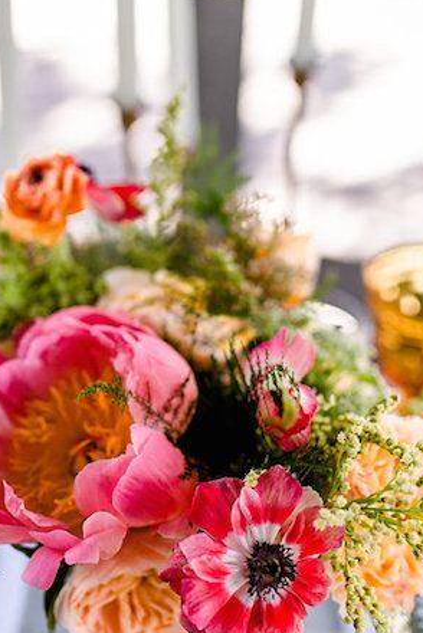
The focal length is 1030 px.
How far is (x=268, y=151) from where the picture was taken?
2819 mm

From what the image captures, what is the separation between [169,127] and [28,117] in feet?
7.74

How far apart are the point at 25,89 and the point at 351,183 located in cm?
109

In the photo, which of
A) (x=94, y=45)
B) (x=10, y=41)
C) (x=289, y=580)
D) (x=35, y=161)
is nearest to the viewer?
(x=289, y=580)

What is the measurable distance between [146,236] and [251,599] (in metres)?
0.32

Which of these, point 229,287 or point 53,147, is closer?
point 229,287

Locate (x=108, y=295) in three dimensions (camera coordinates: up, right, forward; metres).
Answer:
(0.01, -0.06, 0.64)

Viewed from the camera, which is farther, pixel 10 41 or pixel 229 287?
pixel 10 41

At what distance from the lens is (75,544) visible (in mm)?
480

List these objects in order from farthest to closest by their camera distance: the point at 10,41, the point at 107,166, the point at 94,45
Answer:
the point at 94,45 > the point at 107,166 > the point at 10,41

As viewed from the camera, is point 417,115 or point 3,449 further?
point 417,115

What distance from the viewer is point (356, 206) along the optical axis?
102 inches

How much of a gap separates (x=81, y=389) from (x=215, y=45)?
0.79 metres

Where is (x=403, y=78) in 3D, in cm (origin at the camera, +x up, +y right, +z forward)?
(76, 61, 331)

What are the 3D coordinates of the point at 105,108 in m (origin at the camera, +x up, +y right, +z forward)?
(0.61, -0.31, 3.01)

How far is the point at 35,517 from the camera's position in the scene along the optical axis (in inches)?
18.9

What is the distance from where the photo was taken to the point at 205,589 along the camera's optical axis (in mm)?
457

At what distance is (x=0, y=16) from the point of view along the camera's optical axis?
96cm

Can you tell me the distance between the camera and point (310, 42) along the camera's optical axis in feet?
3.52

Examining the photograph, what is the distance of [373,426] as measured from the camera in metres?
0.48

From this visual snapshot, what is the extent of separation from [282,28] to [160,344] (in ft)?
10.5

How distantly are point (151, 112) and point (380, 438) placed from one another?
8.26 ft

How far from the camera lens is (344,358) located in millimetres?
644
